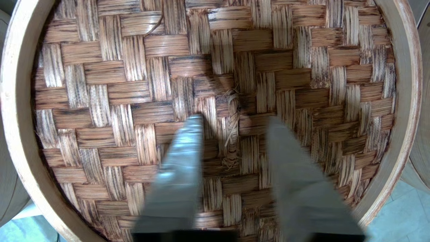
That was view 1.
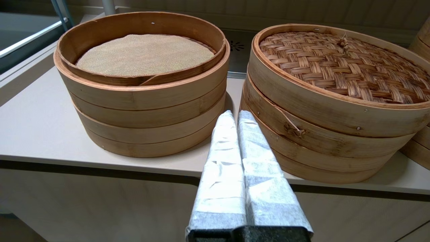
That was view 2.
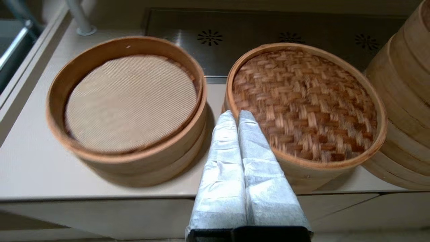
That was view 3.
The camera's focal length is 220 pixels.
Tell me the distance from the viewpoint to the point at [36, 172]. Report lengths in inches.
15.7
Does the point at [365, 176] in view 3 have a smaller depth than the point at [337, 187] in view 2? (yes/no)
no
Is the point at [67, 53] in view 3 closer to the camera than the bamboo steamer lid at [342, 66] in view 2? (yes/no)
no
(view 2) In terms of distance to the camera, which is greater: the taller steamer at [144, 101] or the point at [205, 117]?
point at [205, 117]
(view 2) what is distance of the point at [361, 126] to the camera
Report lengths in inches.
9.5
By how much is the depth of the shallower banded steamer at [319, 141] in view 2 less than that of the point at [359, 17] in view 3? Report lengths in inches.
16.5
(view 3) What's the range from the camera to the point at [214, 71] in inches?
22.6
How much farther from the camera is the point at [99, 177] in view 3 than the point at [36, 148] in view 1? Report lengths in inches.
10.3
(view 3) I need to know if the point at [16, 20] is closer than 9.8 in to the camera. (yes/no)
no
